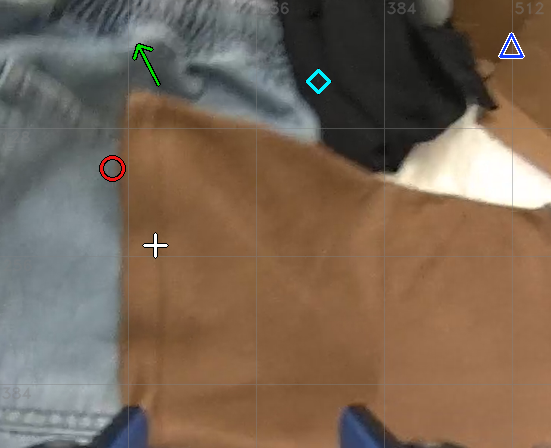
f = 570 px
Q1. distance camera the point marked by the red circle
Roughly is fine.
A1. ~11 in

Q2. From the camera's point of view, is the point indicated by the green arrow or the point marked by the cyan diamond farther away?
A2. the point marked by the cyan diamond

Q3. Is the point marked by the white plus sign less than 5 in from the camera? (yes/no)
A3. no

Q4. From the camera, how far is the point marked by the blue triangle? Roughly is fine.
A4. ~25 in

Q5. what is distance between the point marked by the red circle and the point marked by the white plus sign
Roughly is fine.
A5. ~2 in

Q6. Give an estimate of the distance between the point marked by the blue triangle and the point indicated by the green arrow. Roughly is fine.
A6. ~21 in

